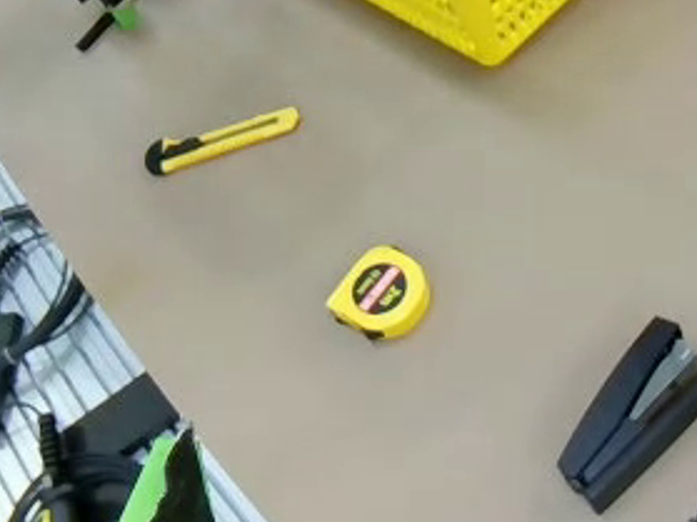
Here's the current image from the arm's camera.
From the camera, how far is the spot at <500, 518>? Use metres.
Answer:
0.526 metres.
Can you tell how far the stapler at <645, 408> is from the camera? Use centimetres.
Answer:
49.9 centimetres.
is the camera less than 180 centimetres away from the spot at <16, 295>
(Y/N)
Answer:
Y.
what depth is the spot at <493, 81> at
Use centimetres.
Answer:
69.6 centimetres.
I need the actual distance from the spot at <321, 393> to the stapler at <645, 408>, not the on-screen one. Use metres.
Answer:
0.221 metres.
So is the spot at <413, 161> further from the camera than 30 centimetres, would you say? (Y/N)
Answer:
Y.
